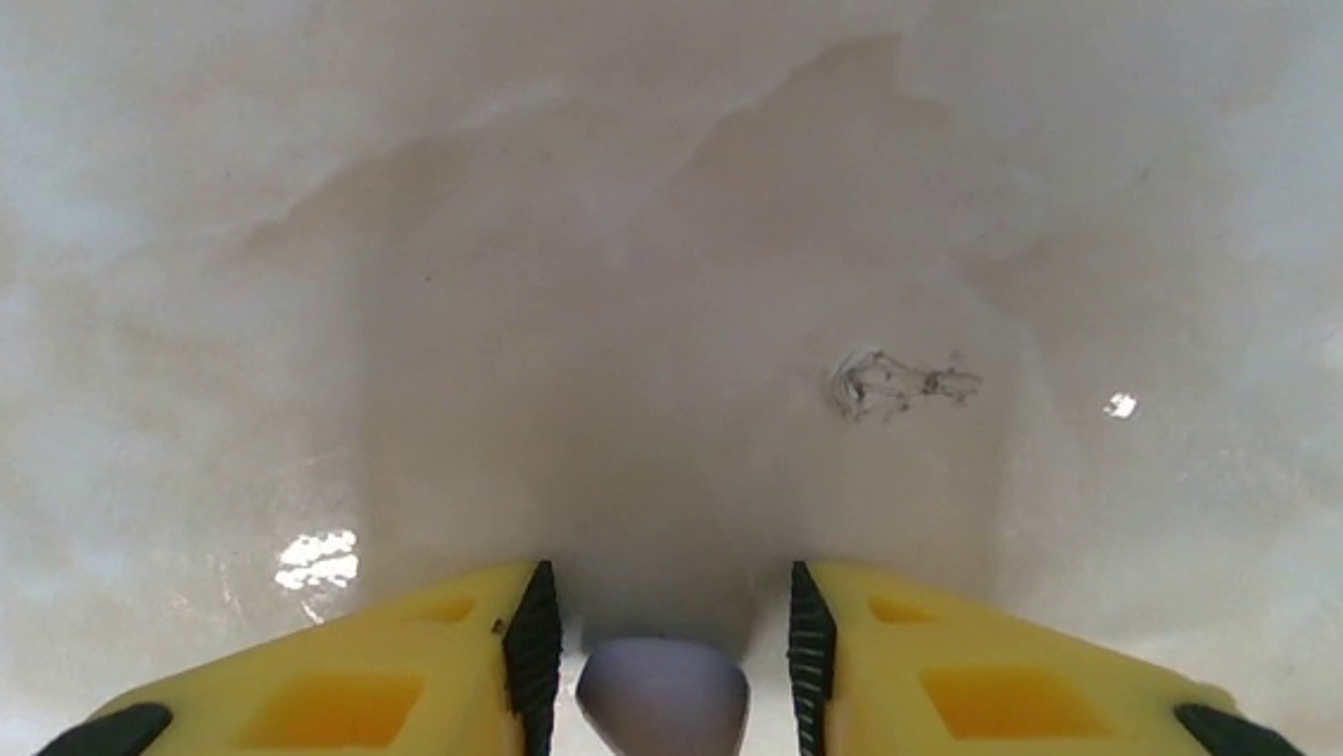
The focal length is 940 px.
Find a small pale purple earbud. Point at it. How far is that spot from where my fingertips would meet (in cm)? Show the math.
Where the fingertips would meet: pixel (674, 610), depth: about 9.3 cm
Small pale purple earbud: pixel (666, 712), depth: about 8.6 cm
Forward = object depth - fingertip depth = 8.6 - 9.3 = -0.7 cm
Right of the fingertips: about -0.1 cm
Down from the fingertips: about 0.7 cm
Straight-line distance = sqrt(forward^2 + right^2 + down^2) = sqrt((-0.7)^2 + (-0.1)^2 + 0.7^2) = 1.0 cm
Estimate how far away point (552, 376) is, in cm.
8.5
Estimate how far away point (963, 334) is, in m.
0.085
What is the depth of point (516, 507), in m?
0.089
